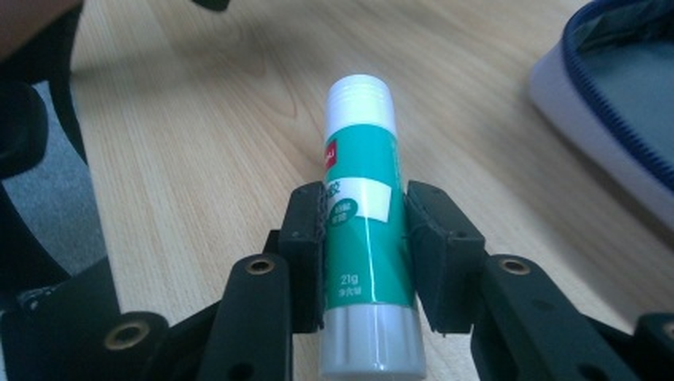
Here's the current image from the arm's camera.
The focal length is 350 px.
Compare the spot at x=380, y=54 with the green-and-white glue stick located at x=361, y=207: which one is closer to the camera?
green-and-white glue stick located at x=361, y=207

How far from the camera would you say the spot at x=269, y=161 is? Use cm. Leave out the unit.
15.8

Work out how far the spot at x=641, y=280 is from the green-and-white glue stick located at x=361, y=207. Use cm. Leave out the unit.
10.8

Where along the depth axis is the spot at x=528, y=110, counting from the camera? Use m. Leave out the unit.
0.164

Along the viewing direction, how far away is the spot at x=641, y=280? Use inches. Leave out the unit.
4.6

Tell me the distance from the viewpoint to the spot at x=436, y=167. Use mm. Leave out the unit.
150

